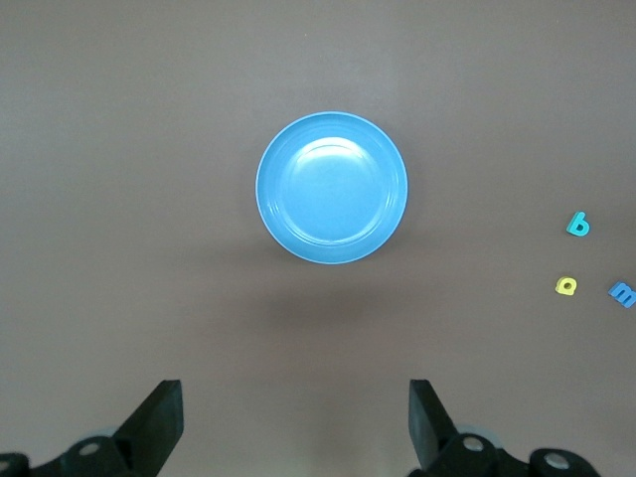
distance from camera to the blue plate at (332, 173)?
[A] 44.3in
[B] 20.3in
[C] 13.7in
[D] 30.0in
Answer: [B] 20.3in
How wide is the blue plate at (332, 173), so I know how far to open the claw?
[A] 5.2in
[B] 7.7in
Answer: [B] 7.7in
